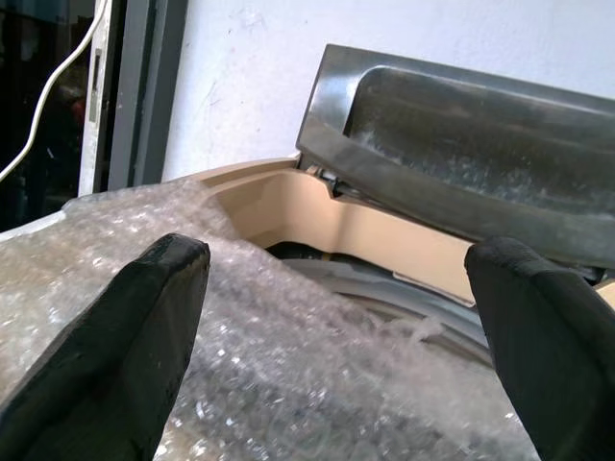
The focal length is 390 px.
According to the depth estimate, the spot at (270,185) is 16 inches from the camera.
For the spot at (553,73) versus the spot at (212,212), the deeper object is the spot at (553,73).
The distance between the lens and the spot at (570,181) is 16 inches.
